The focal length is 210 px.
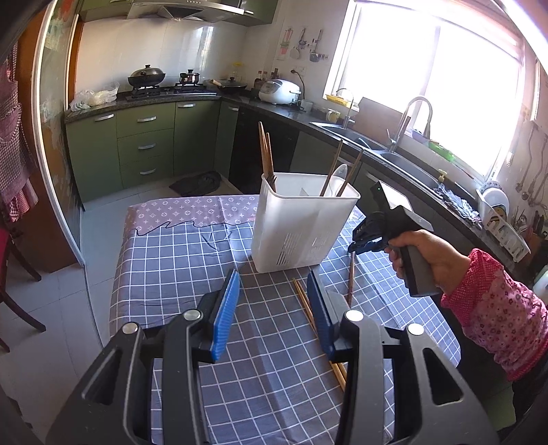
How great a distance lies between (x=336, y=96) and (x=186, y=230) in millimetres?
1554

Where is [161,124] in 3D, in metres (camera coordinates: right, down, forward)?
(-0.839, -0.759, 1.305)

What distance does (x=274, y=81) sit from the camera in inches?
54.47

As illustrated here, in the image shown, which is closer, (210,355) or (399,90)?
(210,355)

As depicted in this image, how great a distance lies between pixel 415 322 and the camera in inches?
12.34

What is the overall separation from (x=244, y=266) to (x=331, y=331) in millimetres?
293

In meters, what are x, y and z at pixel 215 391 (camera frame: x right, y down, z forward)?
(-0.068, 0.202, 0.189)

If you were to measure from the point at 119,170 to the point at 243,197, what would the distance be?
1.405 m

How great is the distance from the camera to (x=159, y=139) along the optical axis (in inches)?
54.46

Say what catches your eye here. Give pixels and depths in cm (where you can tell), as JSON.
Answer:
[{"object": "single chopstick", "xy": [351, 277], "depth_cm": 37.7}, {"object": "sink", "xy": [360, 136]}, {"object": "white spoon", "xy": [337, 174], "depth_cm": 31.8}, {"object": "utensil holder", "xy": [301, 225], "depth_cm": 29.3}]

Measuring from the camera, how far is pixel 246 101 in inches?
53.92

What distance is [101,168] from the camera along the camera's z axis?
45.65 inches

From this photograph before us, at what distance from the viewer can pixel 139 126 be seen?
1.193 m

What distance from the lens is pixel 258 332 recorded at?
0.267m

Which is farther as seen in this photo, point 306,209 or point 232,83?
point 232,83

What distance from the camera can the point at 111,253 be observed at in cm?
104.8

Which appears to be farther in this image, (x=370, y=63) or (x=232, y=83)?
(x=232, y=83)
